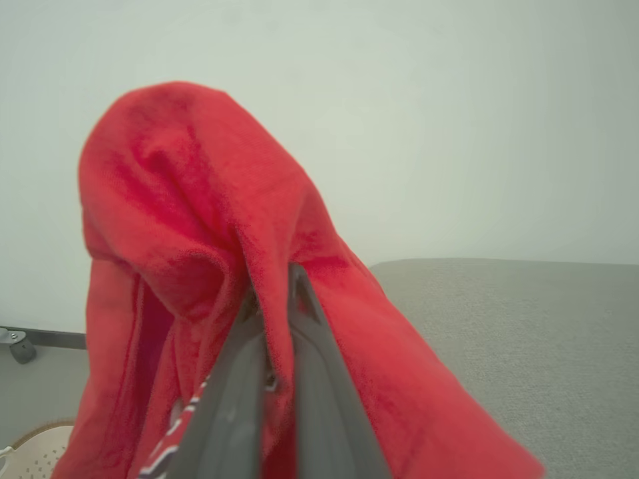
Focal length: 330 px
depth of the spot at pixel (46,88)
Use millimeters. Format: JSON Answer: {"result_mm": 544}
Work out how far the spot at pixel (329,52) is from the camera's viewpoint. Use millimeters. Format: JSON Answer: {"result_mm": 516}
If I'm looking through this camera, how far away is the spot at pixel (464,259) in millimeters? Format: JSON Answer: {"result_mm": 573}
Estimate how far from the lens the spot at pixel (243,28) is. Use millimeters. Format: JSON Answer: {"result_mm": 506}
Please tell me whether the spot at pixel (443,287) or the spot at pixel (389,152) is farther from the camera. Format: JSON Answer: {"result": "spot at pixel (389,152)"}
How far back from the lens is the spot at pixel (585,112) in millimeters? Format: JSON Answer: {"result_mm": 523}
